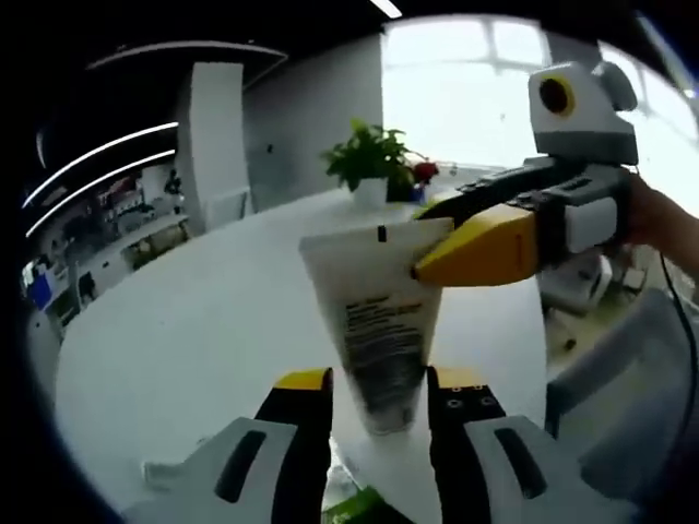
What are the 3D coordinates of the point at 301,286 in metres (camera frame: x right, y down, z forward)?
(-0.127, 0.032, 0.407)

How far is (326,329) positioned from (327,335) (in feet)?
0.044

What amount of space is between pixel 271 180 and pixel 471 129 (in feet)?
8.498

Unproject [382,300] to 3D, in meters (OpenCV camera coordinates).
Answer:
(0.004, 0.013, 0.096)

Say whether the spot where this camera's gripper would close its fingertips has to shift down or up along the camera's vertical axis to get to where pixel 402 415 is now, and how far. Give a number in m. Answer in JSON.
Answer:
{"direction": "down", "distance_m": 0.057}

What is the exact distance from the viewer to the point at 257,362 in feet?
0.810

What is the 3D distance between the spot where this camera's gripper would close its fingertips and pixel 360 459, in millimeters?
114

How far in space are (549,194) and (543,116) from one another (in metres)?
0.076

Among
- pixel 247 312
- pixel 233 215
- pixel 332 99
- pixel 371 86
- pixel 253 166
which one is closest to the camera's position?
pixel 247 312

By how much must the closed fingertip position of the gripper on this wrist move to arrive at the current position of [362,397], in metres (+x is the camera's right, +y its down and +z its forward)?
(-0.004, 0.029, 0.003)

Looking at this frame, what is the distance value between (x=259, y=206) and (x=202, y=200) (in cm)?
125.6

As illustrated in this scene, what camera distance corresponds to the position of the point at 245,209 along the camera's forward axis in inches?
49.06

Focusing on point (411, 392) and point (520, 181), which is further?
point (411, 392)

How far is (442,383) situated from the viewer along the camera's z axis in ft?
0.291

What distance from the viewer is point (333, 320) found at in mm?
100

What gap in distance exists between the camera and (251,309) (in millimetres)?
348

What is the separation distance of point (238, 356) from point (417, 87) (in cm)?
243.9

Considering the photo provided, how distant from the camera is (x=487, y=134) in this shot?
1666 mm

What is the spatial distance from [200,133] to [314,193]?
1626 mm

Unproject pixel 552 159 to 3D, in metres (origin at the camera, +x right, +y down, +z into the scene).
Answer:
(0.122, -0.074, 0.108)

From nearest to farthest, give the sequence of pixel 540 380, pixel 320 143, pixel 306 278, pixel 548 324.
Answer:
pixel 540 380
pixel 306 278
pixel 548 324
pixel 320 143

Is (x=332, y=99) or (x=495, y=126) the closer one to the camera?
(x=495, y=126)

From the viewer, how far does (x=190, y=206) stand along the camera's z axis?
2.017 metres

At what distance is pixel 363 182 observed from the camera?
2.728 ft

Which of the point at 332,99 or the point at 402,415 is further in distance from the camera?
the point at 332,99

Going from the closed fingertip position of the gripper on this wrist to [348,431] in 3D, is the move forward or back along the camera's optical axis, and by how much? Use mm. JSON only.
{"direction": "forward", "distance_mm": 49}

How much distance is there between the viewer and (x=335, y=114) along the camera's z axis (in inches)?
83.77
